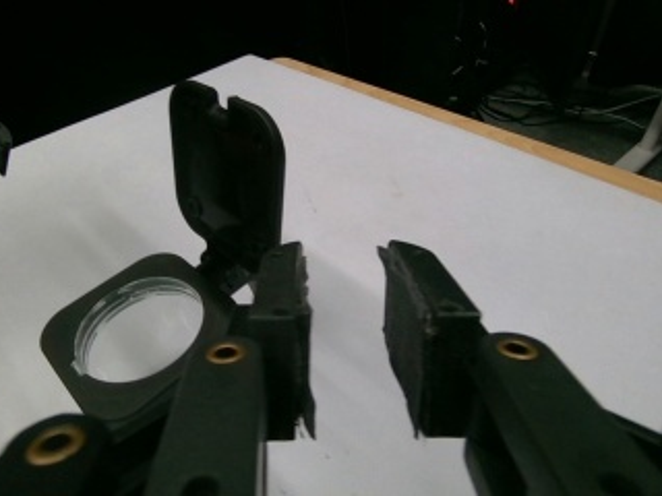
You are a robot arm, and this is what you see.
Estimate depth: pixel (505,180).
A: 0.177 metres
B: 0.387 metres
B: 0.387 metres
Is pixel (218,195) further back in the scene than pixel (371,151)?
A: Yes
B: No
B: No
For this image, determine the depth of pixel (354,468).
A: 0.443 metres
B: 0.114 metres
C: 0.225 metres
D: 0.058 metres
C: 0.225 metres
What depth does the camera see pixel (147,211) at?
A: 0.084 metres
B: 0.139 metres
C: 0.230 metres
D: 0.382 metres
D: 0.382 metres
